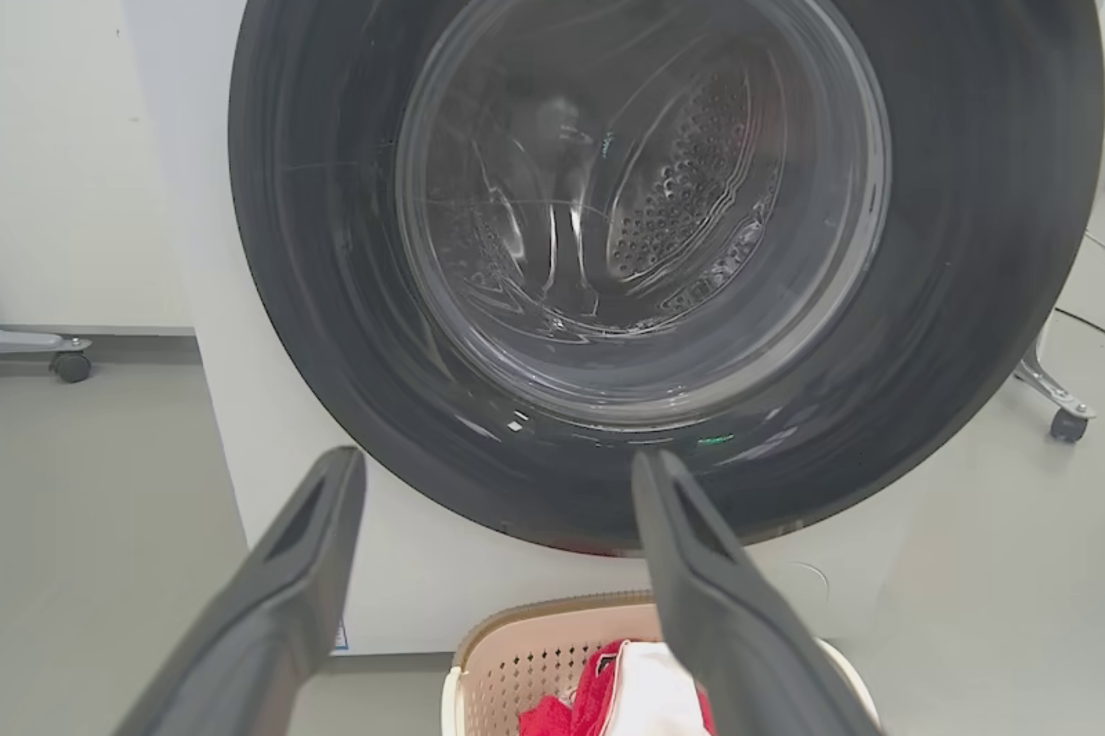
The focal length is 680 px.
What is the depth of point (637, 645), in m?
0.489
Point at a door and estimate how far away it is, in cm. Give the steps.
Pixel: (984, 220)
Opposite edges: (236, 214), (1089, 214)
Size in pixels = 1089 - 236 = 853 px
True size ~ 45.6 cm
Depth = focal length * true size / size in pixels = 680 * 45.6 / 853 = 36.4 cm
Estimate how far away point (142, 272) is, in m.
1.008
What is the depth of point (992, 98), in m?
0.342
